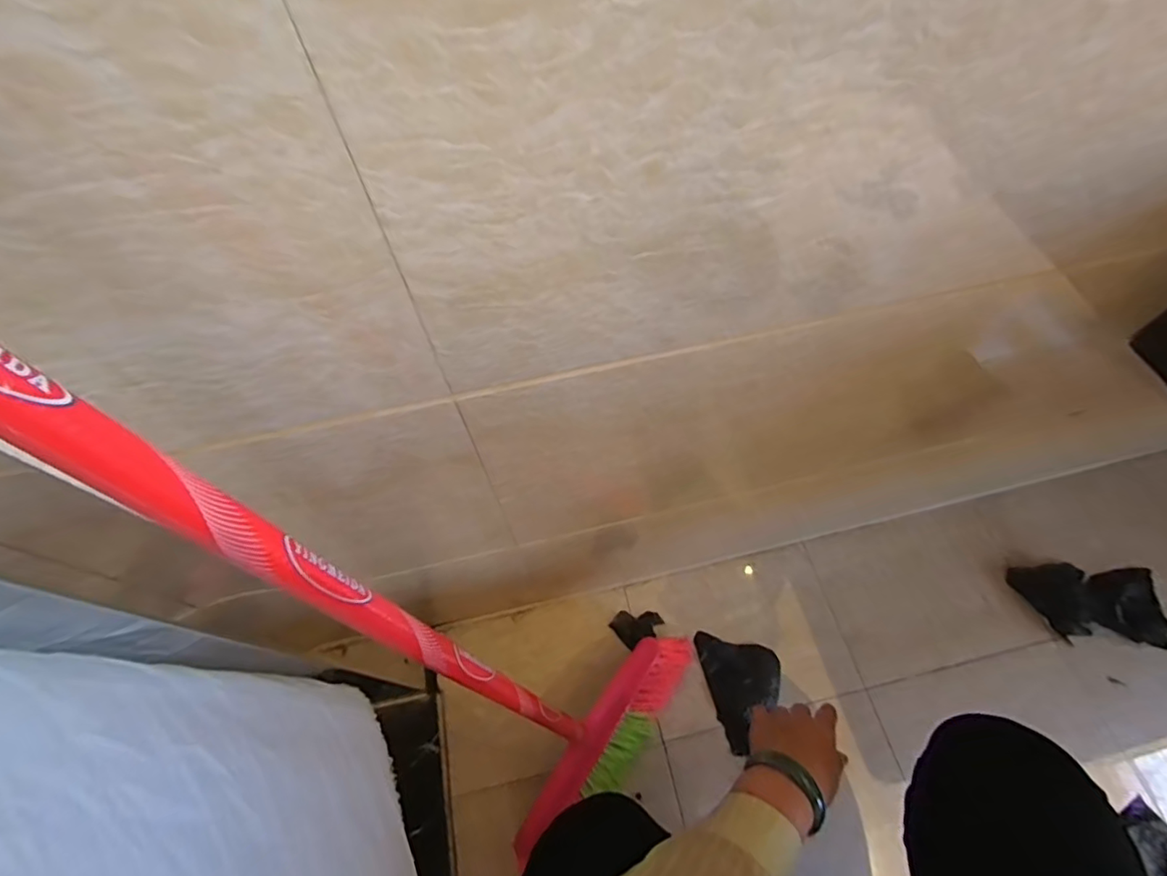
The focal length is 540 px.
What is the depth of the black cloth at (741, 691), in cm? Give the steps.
Opposite edges: (704, 631), (745, 757)
Physical size ≈ 18.2 cm
Apparent size = √((745 - 704)² + (757 - 631)²) = 133 px
Depth = focal length · physical size / apparent size = 540 · 18.2 / 133 = 73.9 cm
